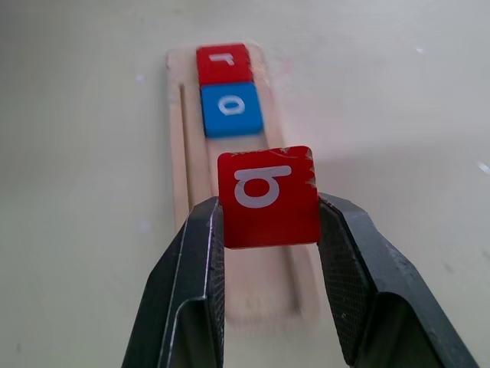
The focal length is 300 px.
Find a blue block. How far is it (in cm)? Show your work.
Pixel: (232, 114)
Opposite edges: (203, 112), (259, 107)
Size in pixels = √((259 - 203)² + (112 - 107)²) = 56 px
Real size ≈ 3.2 cm
Depth = focal length × real size / size in pixels = 300 × 3.2 / 56 = 17.1 cm
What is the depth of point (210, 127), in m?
0.167
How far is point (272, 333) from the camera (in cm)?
12.9
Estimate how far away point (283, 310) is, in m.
0.132
